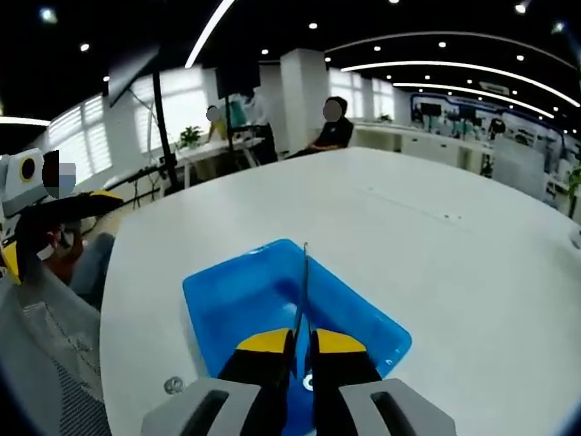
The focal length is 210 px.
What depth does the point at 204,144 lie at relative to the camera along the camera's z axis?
284.7cm

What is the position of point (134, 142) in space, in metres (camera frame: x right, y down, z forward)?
(-2.859, -1.408, 2.918)

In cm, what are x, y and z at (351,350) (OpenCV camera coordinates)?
(2.5, 5.5, 7.3)

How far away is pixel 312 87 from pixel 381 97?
9.850 feet

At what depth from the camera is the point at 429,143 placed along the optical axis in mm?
1913

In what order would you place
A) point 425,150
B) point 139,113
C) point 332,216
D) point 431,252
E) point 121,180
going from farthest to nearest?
point 139,113 > point 425,150 > point 121,180 > point 332,216 > point 431,252

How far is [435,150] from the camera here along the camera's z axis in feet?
6.153

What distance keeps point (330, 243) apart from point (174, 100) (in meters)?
4.213

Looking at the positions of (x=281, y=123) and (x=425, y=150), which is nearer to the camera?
(x=425, y=150)

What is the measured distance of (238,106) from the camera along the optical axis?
161.6 centimetres

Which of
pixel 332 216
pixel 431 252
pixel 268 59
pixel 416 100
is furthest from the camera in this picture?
pixel 416 100

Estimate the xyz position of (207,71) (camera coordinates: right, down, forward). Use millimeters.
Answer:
(-1640, -2863, 3167)

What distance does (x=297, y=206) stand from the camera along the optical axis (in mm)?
436

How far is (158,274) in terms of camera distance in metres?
0.270

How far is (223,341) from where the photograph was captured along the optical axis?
16.8 centimetres

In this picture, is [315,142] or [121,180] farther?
[315,142]

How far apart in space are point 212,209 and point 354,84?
18.873 ft

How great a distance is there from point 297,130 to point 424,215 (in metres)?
3.753

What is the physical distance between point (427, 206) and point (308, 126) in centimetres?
355.6

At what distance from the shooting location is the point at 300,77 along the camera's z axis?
3129 mm

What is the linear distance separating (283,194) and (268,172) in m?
0.243

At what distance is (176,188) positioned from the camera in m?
0.884

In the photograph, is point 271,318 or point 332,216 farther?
point 332,216
